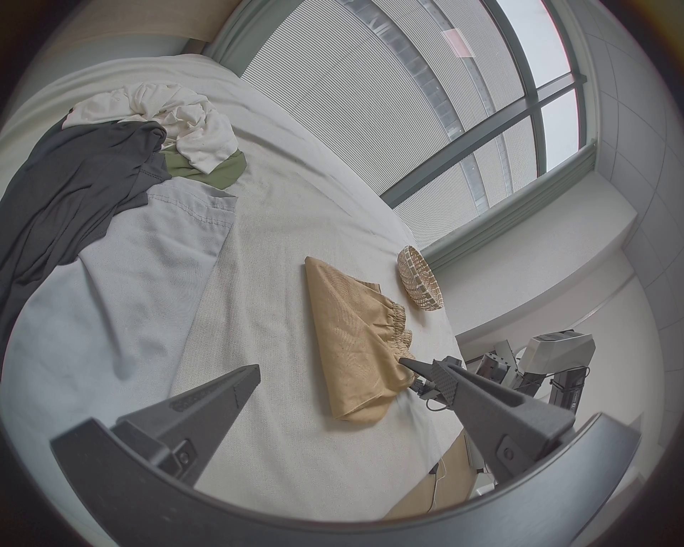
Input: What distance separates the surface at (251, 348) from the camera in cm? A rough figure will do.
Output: approximately 19 cm
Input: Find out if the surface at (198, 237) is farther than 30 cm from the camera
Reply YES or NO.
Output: NO
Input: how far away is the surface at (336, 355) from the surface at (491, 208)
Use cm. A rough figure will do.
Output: approximately 203 cm
